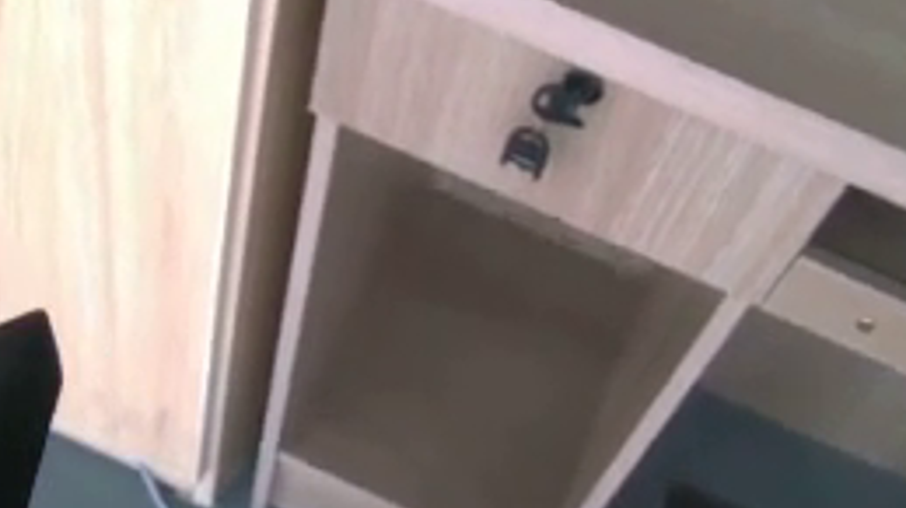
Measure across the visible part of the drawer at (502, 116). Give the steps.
Physical size ~ 25.4 cm
Edge pixels: (322, 38), (772, 233)
Size in the image = sqrt((772 - 322)**2 + (233 - 38)**2) = 490 px
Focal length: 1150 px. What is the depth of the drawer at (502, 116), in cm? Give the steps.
Distance from the camera = focal length * physical size / size in the image = 1150 * 25.4 / 490 = 59.6 cm
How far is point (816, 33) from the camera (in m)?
0.55
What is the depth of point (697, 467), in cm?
114.1
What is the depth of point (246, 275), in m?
0.77
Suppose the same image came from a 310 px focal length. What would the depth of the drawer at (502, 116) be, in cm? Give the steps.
Distance from the camera = focal length * physical size / size in the image = 310 * 25.4 / 490 = 16.1 cm
